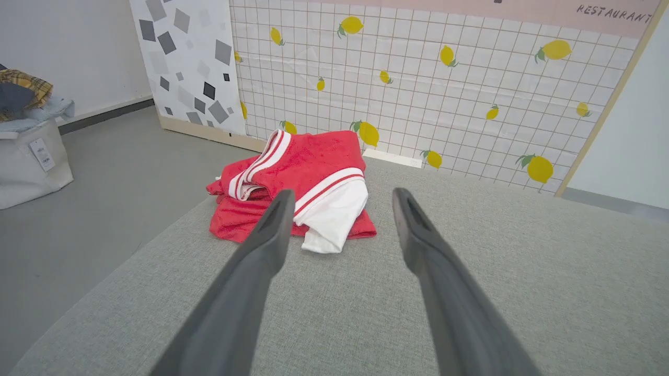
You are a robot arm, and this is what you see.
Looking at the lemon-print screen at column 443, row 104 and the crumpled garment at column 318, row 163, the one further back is the lemon-print screen.
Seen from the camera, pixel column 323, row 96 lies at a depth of 0.98 metres.
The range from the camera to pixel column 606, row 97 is 0.69 metres.
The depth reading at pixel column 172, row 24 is 1.04 metres.
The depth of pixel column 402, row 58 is 0.82 metres.
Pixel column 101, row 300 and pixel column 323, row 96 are 0.88 metres apart.
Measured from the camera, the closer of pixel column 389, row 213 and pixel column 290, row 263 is pixel column 290, row 263.
